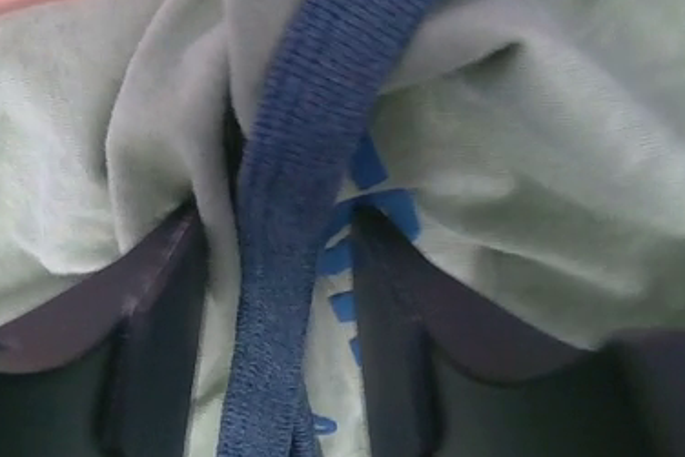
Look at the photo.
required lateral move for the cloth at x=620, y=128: right
